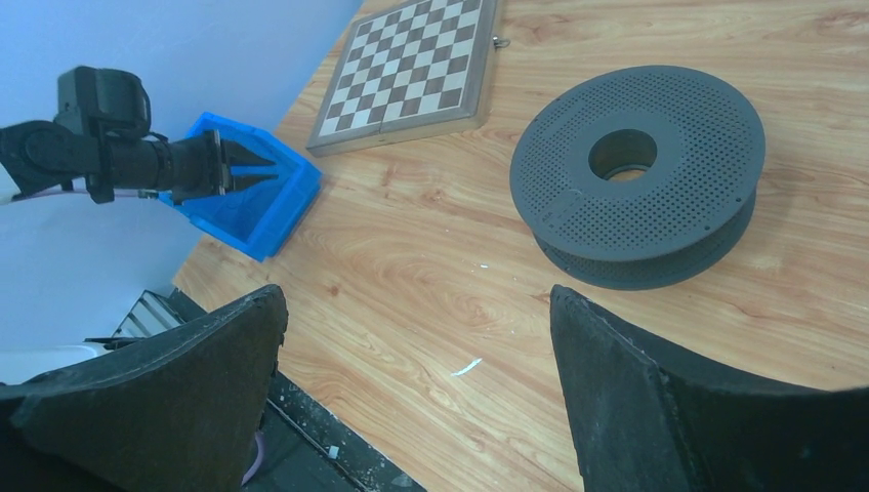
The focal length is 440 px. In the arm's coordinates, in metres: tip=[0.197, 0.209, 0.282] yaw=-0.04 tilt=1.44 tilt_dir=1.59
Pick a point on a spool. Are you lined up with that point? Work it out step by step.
Spool: pixel (640, 185)
Where the gripper would land if lowered straight down: (576, 421)
Gap right in the image ≈ 0.093 m
Gap up in the image ≈ 0.161 m
Image right, in the arm's axes = (cos(yaw), sin(yaw)) = (cos(-0.04), sin(-0.04)) = (0.999, -0.040)
Image up, in the arm's axes = (-sin(yaw), cos(yaw)) = (0.040, 0.999)
Move = gap right * image right + gap up * image up = 0.093 * (0.999, -0.040) + 0.161 * (0.040, 0.999) = (0.099, 0.157) m
Goal = tip + move = (0.197, 0.209) + (0.099, 0.157) = (0.296, 0.366) m
Distance to move = sqrt(0.099^2 + 0.157^2) = 0.186 m
Lined up (within 0.02 m)? 0.186 >= 0.02, so no
